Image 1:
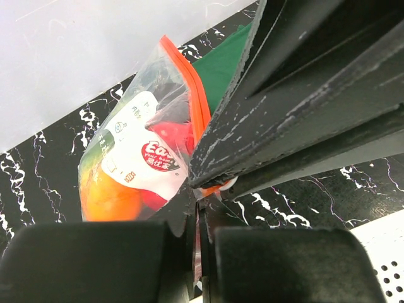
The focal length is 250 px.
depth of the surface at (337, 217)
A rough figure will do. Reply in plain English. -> Maybe 302 millimetres.
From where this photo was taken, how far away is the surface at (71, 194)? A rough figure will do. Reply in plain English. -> Maybe 386 millimetres.
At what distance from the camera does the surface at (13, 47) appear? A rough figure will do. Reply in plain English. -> It's 360 millimetres away.
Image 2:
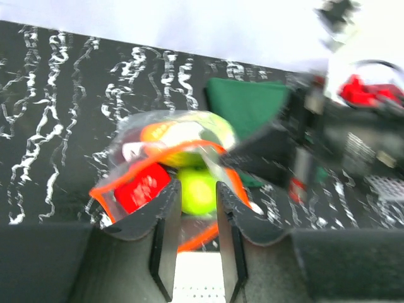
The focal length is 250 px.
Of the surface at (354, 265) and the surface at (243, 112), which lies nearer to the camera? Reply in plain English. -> Pretty sure it's the surface at (354, 265).
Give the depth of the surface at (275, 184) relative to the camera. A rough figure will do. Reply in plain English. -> Roughly 240 millimetres.
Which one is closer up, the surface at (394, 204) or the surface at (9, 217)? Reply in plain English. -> The surface at (9, 217) is closest.
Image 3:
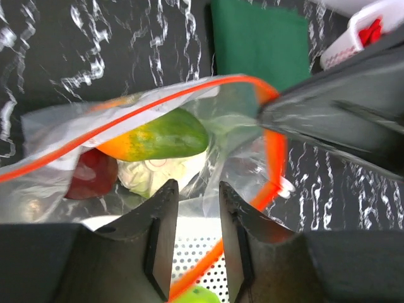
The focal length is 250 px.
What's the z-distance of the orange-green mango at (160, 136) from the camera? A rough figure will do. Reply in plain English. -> That's 227 millimetres.
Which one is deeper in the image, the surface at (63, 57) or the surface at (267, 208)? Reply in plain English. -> My answer is the surface at (267, 208).
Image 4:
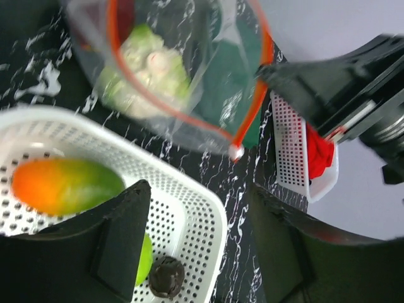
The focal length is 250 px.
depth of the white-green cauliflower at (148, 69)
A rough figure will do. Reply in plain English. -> Roughly 302 millimetres.
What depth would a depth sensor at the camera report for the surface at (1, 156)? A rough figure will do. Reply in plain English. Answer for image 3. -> Roughly 290 millimetres.
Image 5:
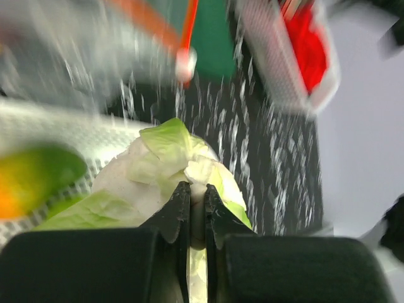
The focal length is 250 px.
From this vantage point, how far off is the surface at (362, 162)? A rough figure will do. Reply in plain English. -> 762 millimetres or so.
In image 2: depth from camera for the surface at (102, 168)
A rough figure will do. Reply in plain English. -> I'd estimate 417 millimetres.
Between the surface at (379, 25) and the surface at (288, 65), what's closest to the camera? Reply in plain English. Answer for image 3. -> Going with the surface at (288, 65).
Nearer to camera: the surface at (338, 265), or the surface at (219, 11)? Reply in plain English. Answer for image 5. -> the surface at (338, 265)
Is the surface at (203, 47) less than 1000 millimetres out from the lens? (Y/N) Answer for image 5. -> Y
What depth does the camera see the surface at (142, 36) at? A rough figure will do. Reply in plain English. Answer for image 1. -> Estimated at 462 millimetres.
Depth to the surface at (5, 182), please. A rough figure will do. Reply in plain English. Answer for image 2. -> It's 365 millimetres away.
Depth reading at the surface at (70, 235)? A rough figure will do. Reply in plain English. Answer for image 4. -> Somewhere near 64 millimetres.
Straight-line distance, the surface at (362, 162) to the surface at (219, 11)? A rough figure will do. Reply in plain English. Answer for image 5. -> Somewhere around 624 millimetres.
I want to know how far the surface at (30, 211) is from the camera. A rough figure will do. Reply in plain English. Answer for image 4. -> It's roughly 282 millimetres from the lens.
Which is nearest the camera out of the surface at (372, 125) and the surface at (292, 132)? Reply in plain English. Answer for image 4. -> I'd say the surface at (372, 125).
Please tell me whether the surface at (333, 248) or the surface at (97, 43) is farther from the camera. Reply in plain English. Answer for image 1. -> Farther: the surface at (97, 43)
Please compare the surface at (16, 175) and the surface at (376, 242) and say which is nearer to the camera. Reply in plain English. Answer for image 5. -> The surface at (16, 175) is nearer the lens.
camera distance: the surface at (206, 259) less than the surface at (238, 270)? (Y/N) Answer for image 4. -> Y
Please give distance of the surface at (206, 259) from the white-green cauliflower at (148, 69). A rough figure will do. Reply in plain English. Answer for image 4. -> 309 millimetres or so.
